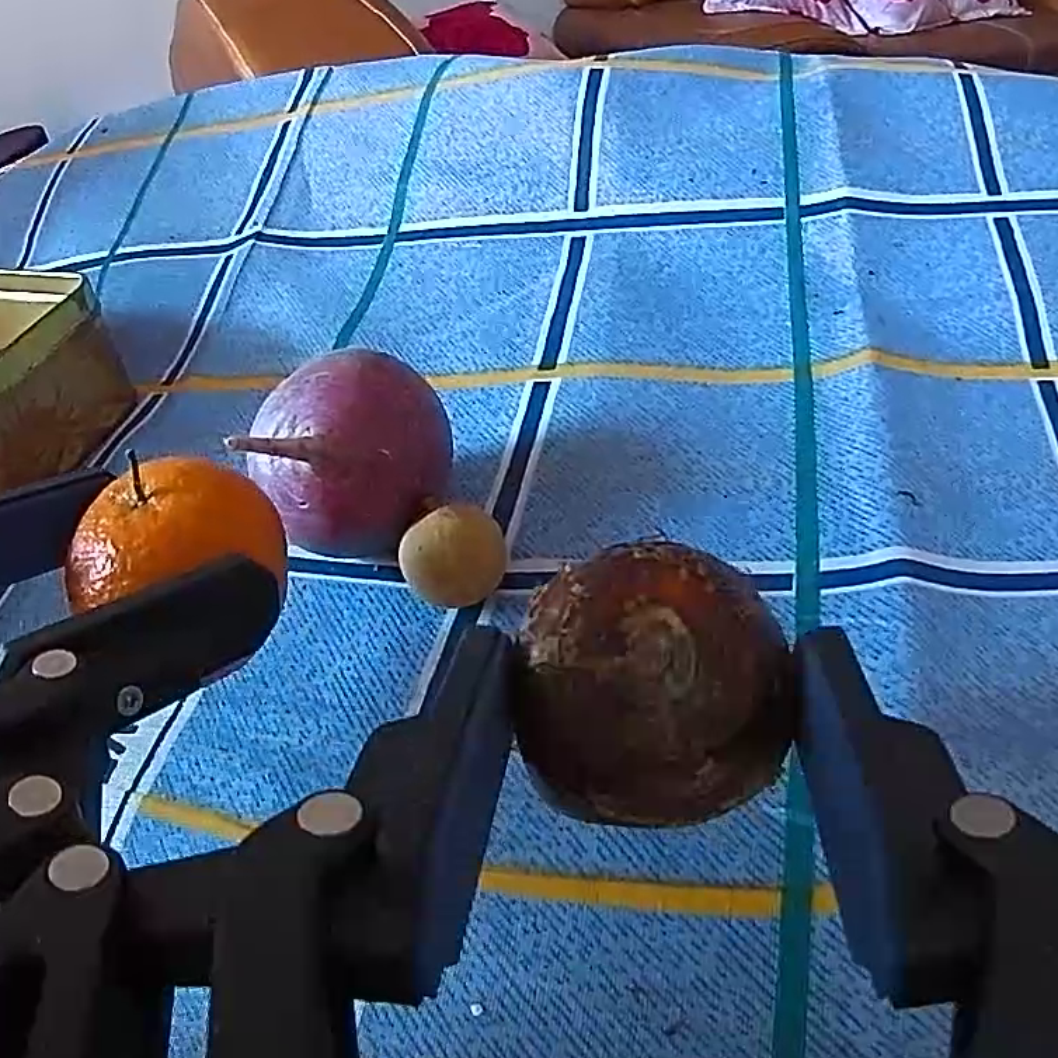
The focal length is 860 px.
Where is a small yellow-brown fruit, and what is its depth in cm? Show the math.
Location: (453, 553)
Edge pixels: (399, 555), (505, 555)
Apparent size = 505 - 399 = 106 px
True size: about 2.4 cm
Depth = focal length * true size / apparent size = 860 * 2.4 / 106 = 19.5 cm
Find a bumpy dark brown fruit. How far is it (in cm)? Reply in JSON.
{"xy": [655, 674], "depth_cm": 10.8}
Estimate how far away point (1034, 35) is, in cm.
231.3
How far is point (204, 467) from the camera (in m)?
0.147
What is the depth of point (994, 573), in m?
0.189
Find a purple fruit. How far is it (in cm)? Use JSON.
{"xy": [352, 439], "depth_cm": 18.4}
